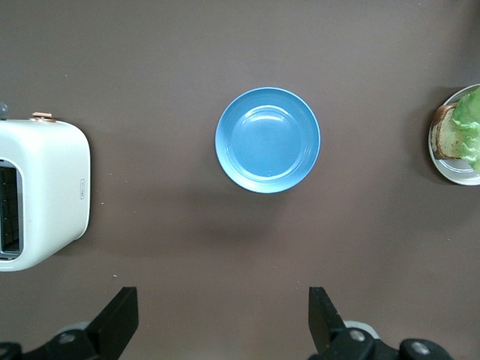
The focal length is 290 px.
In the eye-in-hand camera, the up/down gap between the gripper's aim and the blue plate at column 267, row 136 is 0.116m up.
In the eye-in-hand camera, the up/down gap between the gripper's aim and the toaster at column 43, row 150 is 0.087m up.
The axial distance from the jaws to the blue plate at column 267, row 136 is 0.413m.
